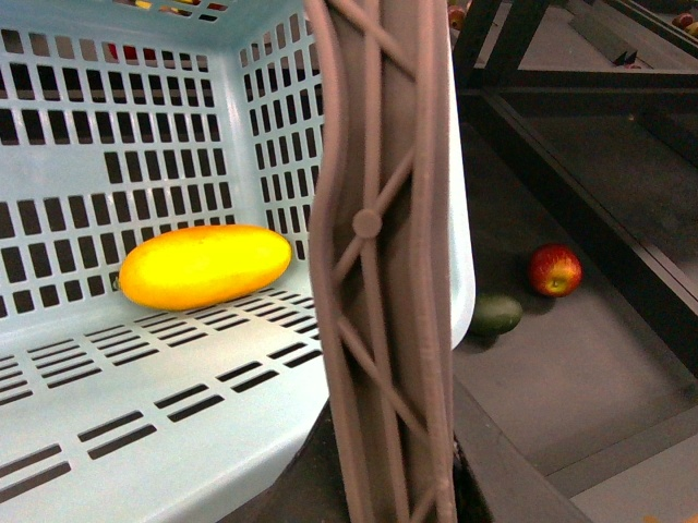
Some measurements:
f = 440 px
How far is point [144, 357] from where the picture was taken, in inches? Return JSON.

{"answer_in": 9.6}

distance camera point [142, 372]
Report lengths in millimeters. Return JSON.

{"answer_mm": 231}

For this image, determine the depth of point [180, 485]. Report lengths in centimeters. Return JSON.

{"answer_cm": 14.8}

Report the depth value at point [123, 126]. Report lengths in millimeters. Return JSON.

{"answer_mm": 320}

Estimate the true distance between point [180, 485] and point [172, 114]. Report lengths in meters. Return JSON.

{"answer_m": 0.277}

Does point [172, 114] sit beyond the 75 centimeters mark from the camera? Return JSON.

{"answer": false}

